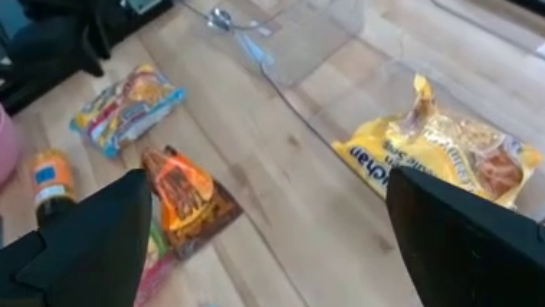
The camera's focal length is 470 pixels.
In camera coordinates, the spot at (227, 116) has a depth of 55.3 cm.
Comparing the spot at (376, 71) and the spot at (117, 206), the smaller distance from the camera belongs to the spot at (117, 206).
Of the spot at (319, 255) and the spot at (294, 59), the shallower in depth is the spot at (319, 255).
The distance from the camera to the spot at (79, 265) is 6.7 cm.
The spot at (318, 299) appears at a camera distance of 40.0 cm.
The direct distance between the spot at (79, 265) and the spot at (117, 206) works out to 1.8 cm.
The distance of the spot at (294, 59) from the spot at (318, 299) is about 28.7 cm.
